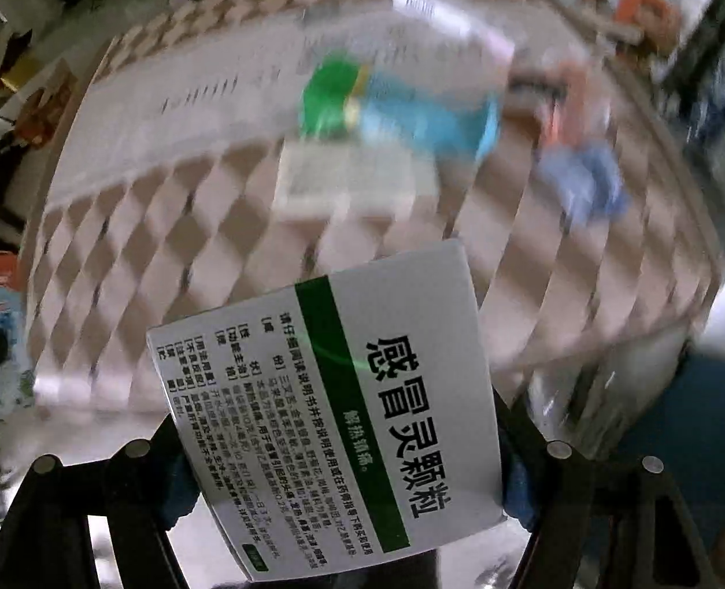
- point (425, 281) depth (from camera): 8.1 centimetres.
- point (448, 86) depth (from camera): 33.2 centimetres.
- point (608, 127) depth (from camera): 31.2 centimetres.
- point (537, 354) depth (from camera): 26.3 centimetres.
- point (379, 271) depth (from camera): 8.1 centimetres.
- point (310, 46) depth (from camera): 36.4 centimetres.
